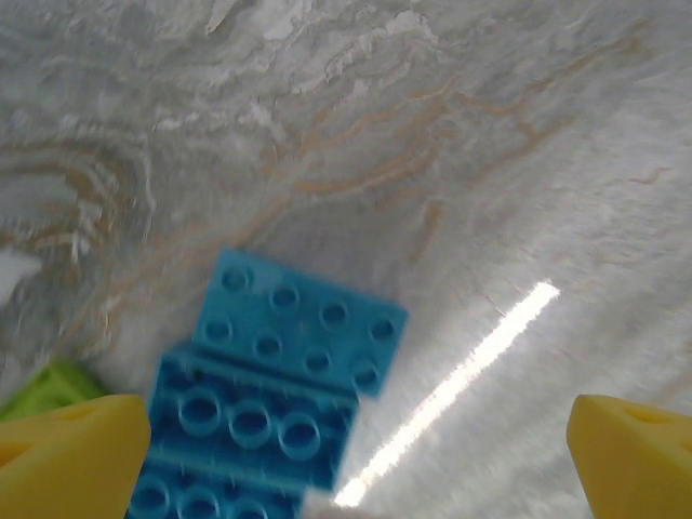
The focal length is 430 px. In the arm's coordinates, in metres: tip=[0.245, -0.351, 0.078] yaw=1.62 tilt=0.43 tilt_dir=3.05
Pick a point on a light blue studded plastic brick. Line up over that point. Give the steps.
Light blue studded plastic brick: at (282, 319)
Where the gripper would land: (348, 366)
Error right in the image ≈ -0.021 m
Error up in the image ≈ 0.016 m
Image right, in the arm's axes = (cos(yaw), sin(yaw)) = (cos(1.62), sin(1.62)) = (-0.049, 0.999)
Image up, in the arm's axes = (-sin(yaw), cos(yaw)) = (-0.999, -0.049)
Move = error right * image right + error up * image up = -0.021 * (-0.049, 0.999) + 0.016 * (-0.999, -0.049) = (-0.015, -0.022) m
Goal = tip + move = (0.245, -0.351) + (-0.015, -0.022) = (0.230, -0.373) m
Length of the move = sqrt((-0.015)^2 + (-0.022)^2) = 0.027 m
Lined up to begin with (within 0.02 m)? 0.027 >= 0.02, so no
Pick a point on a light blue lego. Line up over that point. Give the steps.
Light blue lego: at (169, 491)
Where the gripper would land: (348, 366)
Error right in the image ≈ -0.057 m
Error up in the image ≈ -0.038 m
Image right, in the arm's axes = (cos(yaw), sin(yaw)) = (cos(1.62), sin(1.62)) = (-0.049, 0.999)
Image up, in the arm's axes = (-sin(yaw), cos(yaw)) = (-0.999, -0.049)
Move = error right * image right + error up * image up = -0.057 * (-0.049, 0.999) + (-0.038) * (-0.999, -0.049) = (0.041, -0.055) m
Goal = tip + move = (0.245, -0.351) + (0.041, -0.055) = (0.286, -0.406) m
Length of the move = sqrt(0.041^2 + (-0.055)^2) = 0.069 m
Lined up to begin with (within 0.02 m)? 0.069 >= 0.02, so no
